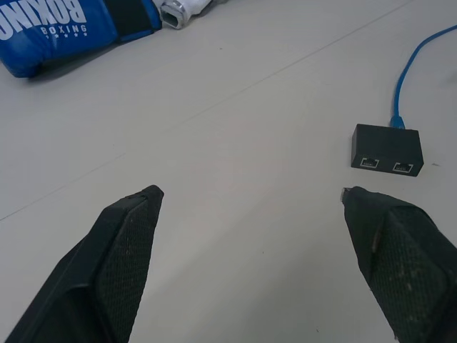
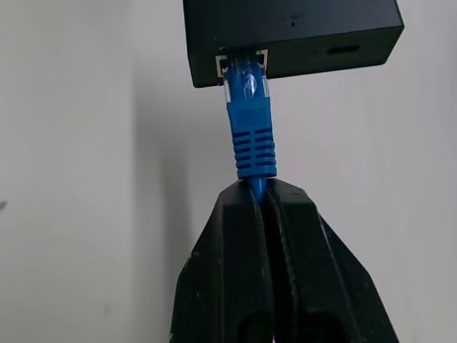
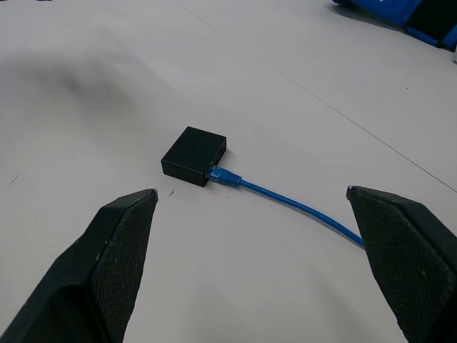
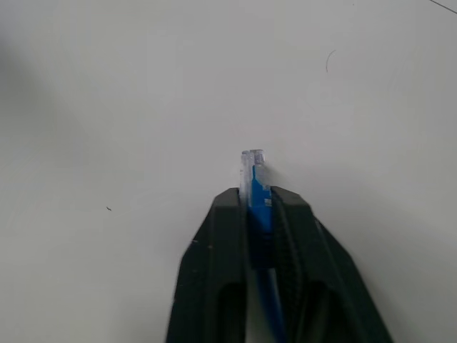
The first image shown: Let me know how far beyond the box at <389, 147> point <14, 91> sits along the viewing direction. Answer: 7.6 inches.
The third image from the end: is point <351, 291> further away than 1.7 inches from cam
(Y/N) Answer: Y.
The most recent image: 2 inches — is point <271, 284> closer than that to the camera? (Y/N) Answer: N.
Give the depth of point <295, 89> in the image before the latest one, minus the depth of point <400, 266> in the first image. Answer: 11.6 inches.
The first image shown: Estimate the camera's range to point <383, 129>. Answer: 10.1 inches.
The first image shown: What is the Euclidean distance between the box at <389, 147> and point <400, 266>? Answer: 8.1 inches.
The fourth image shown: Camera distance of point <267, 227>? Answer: 3.4 inches.
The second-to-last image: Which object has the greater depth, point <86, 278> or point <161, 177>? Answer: Point <161, 177>.
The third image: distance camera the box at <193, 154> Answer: 9.7 inches.
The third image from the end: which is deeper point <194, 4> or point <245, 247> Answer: Point <194, 4>.
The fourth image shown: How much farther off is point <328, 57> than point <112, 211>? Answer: 1.2 inches.
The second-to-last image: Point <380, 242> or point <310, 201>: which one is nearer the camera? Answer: Point <380, 242>.
